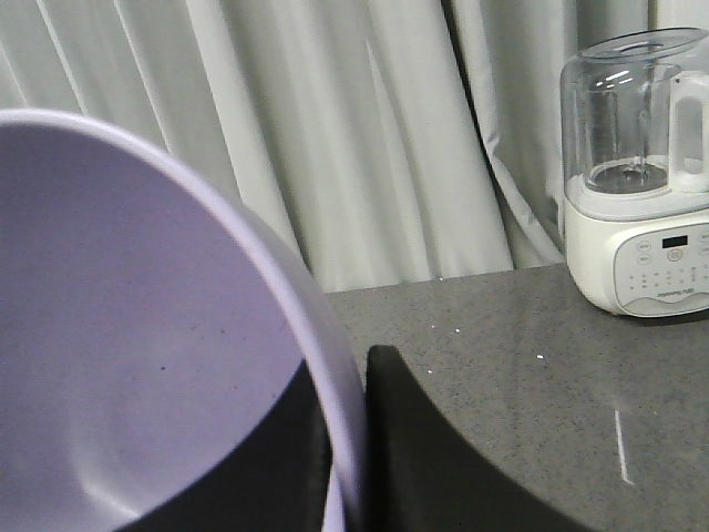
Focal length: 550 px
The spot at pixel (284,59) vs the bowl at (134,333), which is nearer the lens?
the bowl at (134,333)
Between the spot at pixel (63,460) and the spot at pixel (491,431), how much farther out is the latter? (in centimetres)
48.9 cm
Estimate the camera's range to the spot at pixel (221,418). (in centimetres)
17.1 cm
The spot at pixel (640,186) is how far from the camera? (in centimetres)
75.5 cm
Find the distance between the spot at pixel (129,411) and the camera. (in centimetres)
17.8 cm
